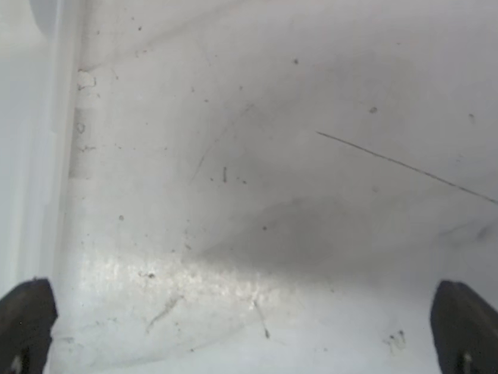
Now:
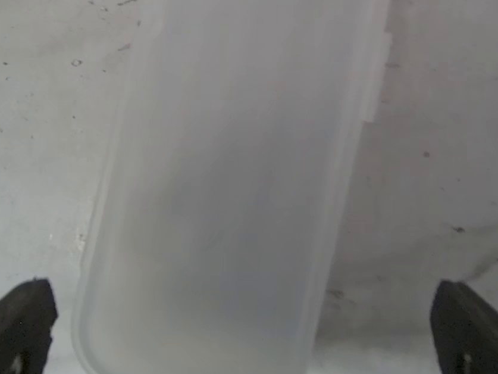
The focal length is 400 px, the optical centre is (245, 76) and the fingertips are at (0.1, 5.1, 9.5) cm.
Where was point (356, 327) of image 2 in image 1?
[85, 365]
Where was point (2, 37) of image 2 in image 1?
out of view
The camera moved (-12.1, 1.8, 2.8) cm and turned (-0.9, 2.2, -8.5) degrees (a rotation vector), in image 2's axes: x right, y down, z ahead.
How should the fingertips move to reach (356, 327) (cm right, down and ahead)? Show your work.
Same point in image 1: (85, 365)
Lens distortion: small
With the camera's turn undone = (85, 365) rotated by (0.9, -2.2, 8.5) degrees = (28, 333)
Parallax in x = 28 − 356 = -328 px
Pixels from centre = 28 − 245 = -217 px
Depth = (focal length × move right − pixels from centre × move ahead) / parallax = (400 × (-12.1) − (-217) × 2.8) / (-328) = (-4840 − (-607.6)) / (-328) = -4232.4 / (-328) = 12.9 cm
Right of the camera ≈ 3.6 cm
Down from the camera ≈ 7.5 cm
Offset = (right, down, depth) − fingertips = (3.6, 7.5, 12.9) − (0.1, 5.1, 9.5) = (3.5, 2.4, 3.4) cm
Between the fingers? no
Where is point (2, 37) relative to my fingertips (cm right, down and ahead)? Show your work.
Same point in image 1: out of view, so can't triangulate
Depth by eye ≈ 15.0 cm
Right of the camera = (x − centre x) × depth / focal length = (2 − 245) × 15.0 / 400 = -9.1 cm
Down from the camera = (y − centre y) × depth / focal length = (37 − 76) × 15.0 / 400 = -1.5 cm
Offset = (right, down, depth) − fingertips = (-9.1, -1.5, 15.0) − (0.1, 5.1, 9.5) = (-9.2, -6.6, 5.5) cm
Between the fingers? no
